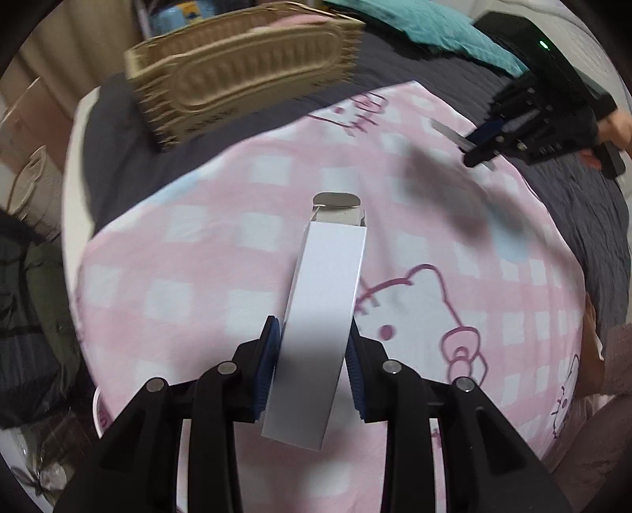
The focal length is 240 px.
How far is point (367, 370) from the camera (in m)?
0.08
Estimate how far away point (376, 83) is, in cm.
29.7
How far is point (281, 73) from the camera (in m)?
0.23
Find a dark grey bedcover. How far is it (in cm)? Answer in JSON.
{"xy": [118, 157], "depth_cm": 20.7}
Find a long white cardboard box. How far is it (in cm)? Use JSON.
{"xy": [324, 300], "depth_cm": 10.0}
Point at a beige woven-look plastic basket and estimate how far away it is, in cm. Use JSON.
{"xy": [245, 79], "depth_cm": 21.2}
